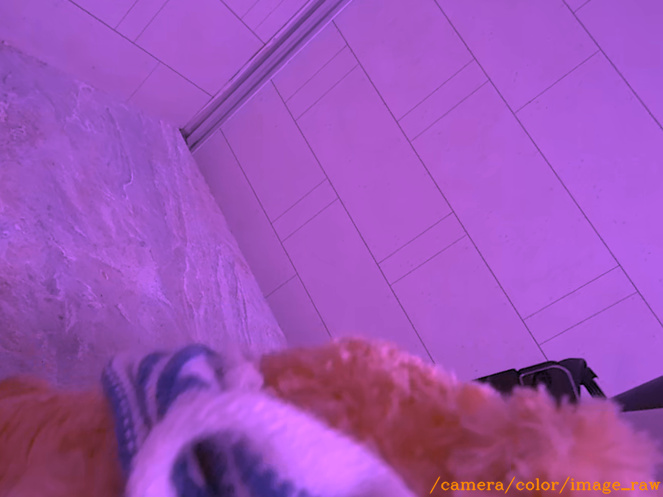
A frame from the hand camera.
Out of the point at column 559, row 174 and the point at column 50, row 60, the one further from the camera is the point at column 559, row 174.
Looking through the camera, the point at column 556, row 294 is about 29.2 inches away.
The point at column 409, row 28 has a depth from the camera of 32.9 inches.
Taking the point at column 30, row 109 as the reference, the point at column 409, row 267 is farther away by 10.5 inches.
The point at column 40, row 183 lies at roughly 19.0 inches from the camera.
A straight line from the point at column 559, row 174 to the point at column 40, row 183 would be 25.8 inches long.
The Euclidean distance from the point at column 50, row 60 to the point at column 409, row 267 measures 22.5 inches.
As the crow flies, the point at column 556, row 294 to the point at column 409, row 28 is 16.9 inches.
